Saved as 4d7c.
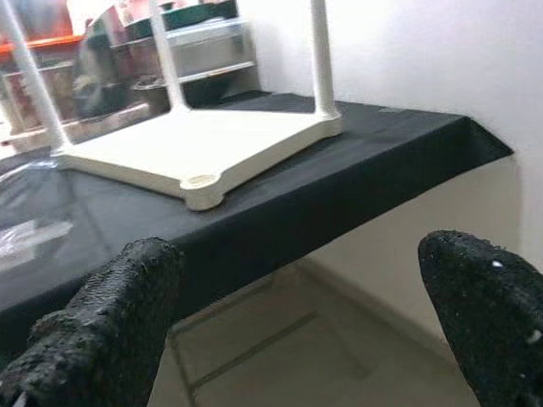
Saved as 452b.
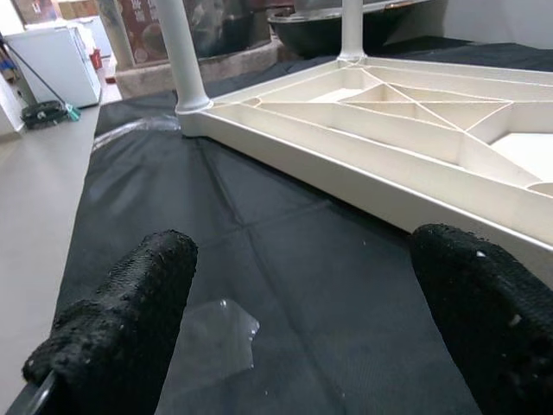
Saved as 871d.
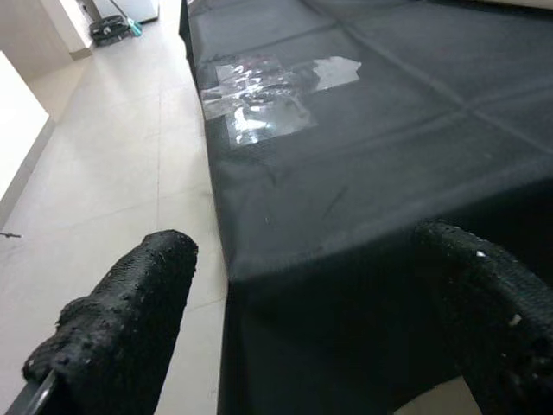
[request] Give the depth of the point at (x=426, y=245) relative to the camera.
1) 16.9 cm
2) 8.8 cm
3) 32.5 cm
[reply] 2) 8.8 cm
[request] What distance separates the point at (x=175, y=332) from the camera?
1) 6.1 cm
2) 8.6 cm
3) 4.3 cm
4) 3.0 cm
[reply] 2) 8.6 cm
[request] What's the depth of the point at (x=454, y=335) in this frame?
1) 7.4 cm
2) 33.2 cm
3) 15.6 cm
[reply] 1) 7.4 cm
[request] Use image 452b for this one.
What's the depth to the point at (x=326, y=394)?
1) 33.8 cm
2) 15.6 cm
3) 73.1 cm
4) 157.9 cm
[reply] 2) 15.6 cm
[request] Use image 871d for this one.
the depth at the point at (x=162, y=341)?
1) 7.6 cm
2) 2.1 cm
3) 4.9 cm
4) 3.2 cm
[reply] 1) 7.6 cm
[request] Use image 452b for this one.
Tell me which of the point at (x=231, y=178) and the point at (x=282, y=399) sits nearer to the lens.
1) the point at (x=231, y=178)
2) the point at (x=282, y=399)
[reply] 2) the point at (x=282, y=399)
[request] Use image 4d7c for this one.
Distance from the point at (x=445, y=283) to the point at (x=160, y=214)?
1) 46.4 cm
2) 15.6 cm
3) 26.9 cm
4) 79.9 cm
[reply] 1) 46.4 cm
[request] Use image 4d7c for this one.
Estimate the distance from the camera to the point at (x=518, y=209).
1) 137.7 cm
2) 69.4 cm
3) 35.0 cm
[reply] 2) 69.4 cm
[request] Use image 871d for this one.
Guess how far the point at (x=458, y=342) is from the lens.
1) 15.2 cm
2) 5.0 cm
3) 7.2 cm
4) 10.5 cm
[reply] 3) 7.2 cm
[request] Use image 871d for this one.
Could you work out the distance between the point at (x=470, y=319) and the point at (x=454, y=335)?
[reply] 0.5 cm
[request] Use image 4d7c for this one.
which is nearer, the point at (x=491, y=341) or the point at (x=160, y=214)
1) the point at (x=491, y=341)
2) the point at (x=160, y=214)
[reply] 1) the point at (x=491, y=341)
